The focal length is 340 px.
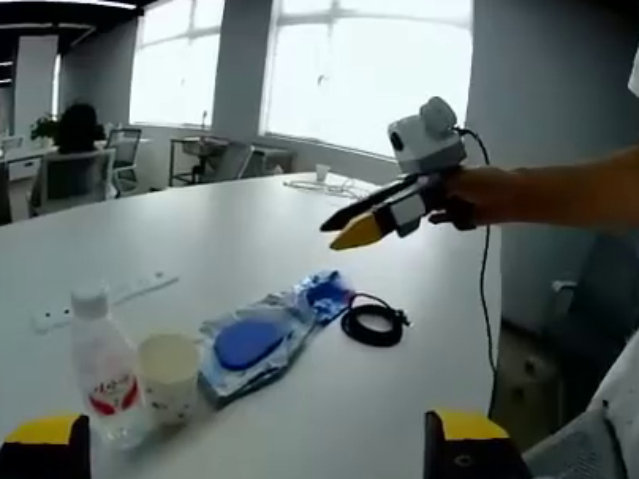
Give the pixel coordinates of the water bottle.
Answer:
(105,369)

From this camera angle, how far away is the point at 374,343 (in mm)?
502

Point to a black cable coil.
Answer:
[374,320]

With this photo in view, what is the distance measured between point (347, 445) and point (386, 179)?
2.320 m

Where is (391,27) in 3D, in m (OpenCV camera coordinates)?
(0.637, -1.651, 2.198)

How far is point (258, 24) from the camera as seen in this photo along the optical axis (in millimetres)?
2665

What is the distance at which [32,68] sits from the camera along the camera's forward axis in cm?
339.3

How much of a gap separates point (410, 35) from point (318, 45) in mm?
804

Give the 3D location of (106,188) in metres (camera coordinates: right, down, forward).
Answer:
(-1.228, -0.329, 1.659)

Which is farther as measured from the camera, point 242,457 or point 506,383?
point 506,383

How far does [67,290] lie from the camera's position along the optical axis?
45.9cm

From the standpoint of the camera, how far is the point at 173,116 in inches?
138.99

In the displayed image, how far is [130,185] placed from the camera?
259.5cm

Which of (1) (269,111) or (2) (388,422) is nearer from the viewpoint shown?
(2) (388,422)

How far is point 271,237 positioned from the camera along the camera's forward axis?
0.869 meters

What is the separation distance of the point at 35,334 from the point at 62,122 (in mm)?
1563

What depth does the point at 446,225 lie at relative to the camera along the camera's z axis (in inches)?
55.47

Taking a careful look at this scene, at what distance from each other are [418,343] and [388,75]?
2.336 meters

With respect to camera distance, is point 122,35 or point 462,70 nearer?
point 462,70
